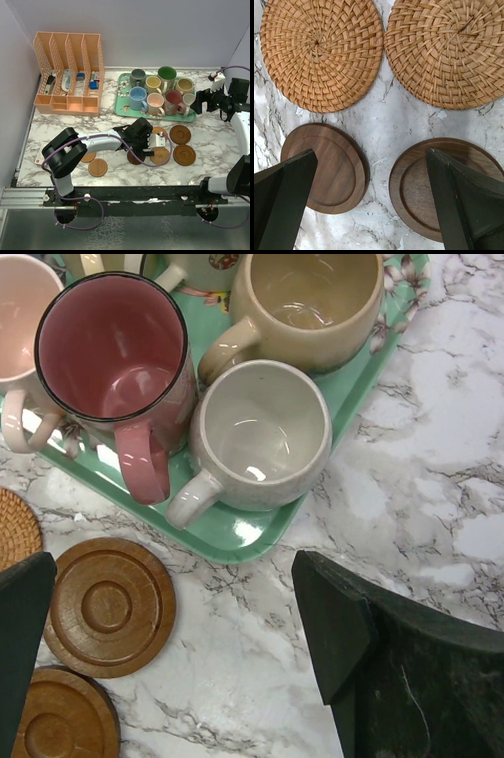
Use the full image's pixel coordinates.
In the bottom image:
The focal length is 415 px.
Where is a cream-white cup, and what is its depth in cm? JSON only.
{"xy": [260, 437], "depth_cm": 32.6}
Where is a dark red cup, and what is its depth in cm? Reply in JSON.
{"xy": [117, 364], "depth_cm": 31.1}
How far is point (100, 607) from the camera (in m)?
0.329
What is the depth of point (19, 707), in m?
0.118
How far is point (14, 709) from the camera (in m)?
0.113
